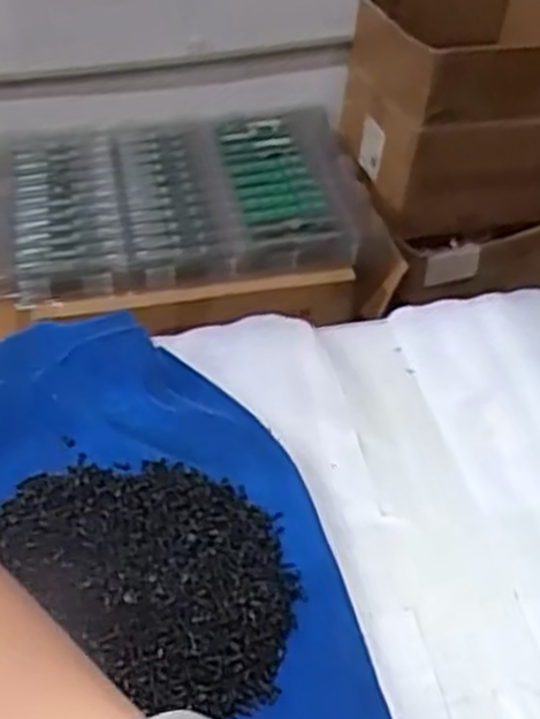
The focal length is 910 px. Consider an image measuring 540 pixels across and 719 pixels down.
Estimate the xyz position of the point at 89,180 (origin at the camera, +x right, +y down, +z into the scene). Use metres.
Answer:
(-0.322, -0.320, 1.595)

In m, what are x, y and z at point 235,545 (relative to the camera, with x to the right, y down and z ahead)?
(-0.015, 0.077, 0.382)

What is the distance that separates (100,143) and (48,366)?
1321 millimetres

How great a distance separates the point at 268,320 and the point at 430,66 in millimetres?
1084

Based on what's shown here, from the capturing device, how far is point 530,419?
17.76 inches

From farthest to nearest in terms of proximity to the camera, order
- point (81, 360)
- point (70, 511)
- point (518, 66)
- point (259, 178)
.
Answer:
1. point (259, 178)
2. point (518, 66)
3. point (81, 360)
4. point (70, 511)

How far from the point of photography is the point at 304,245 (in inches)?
58.71

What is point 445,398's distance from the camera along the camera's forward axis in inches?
18.34

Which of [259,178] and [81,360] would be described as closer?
[81,360]

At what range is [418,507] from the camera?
0.409m

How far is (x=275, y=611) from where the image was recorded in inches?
14.14

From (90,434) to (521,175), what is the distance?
1.332 metres

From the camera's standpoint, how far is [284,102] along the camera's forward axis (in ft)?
5.754

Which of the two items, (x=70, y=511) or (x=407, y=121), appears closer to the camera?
(x=70, y=511)

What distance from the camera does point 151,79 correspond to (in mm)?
1651

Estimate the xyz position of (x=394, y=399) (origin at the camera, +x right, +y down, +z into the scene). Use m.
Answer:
(0.062, 0.020, 0.464)

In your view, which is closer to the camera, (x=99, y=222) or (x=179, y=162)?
(x=99, y=222)

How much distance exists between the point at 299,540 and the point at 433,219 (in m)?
1.333

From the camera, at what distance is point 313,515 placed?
15.91 inches

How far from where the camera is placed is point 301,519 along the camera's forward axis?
403 mm

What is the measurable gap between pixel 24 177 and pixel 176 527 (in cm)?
145.0

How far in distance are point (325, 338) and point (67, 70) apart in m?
1.266

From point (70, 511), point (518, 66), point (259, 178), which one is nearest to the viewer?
point (70, 511)
